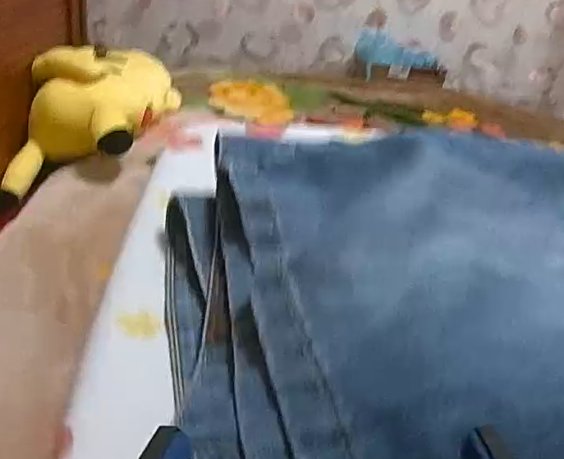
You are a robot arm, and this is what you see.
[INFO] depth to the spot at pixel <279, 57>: 207.2 centimeters
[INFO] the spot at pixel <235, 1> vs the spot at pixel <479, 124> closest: the spot at pixel <479, 124>
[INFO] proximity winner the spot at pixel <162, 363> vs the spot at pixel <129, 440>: the spot at pixel <129, 440>
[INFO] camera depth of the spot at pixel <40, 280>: 56.6 centimeters
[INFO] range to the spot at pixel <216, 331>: 18.1 centimeters
